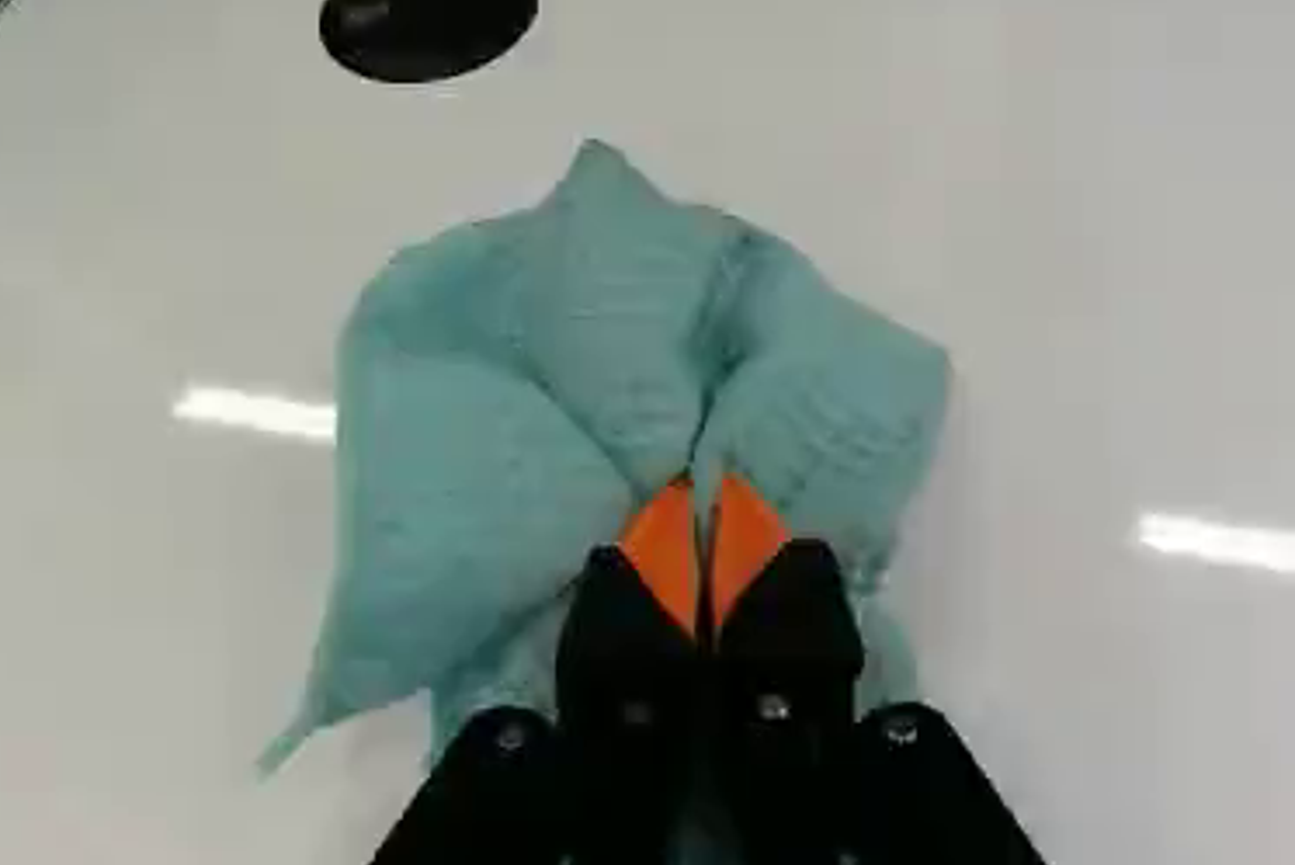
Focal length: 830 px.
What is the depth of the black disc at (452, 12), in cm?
34.1
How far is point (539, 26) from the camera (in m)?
0.326
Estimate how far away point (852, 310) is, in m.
0.231
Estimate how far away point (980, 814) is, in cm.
11.0
